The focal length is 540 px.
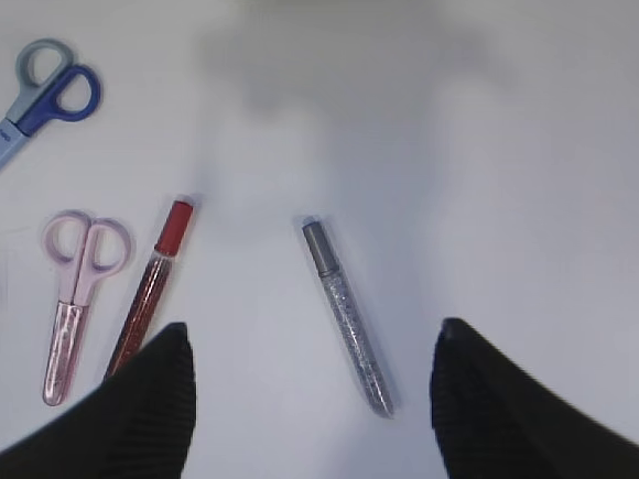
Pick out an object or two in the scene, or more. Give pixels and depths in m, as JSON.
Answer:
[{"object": "silver glue", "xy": [345, 314], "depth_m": 0.330}, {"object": "red glue", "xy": [149, 298], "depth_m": 0.331}]

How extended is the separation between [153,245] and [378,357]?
158mm

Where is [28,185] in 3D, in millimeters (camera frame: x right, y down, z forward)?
(-181, -34, 336)

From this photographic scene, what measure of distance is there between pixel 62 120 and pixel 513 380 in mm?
319

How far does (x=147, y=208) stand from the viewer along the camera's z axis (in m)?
0.34

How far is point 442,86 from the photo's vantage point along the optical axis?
322 mm

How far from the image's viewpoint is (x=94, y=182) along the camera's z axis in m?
0.34

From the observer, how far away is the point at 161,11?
0.32m

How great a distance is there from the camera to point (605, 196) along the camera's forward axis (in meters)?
0.33

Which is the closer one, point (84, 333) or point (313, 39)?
point (313, 39)

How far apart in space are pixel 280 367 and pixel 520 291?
0.515 ft

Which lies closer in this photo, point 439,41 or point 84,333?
point 439,41

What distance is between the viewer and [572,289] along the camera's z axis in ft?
1.10

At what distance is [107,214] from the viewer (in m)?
0.34

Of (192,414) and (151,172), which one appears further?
(151,172)

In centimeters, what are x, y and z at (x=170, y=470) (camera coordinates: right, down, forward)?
(-2.8, 4.3, 10.3)

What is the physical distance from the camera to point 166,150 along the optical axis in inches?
13.03

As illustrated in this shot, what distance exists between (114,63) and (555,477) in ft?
1.08
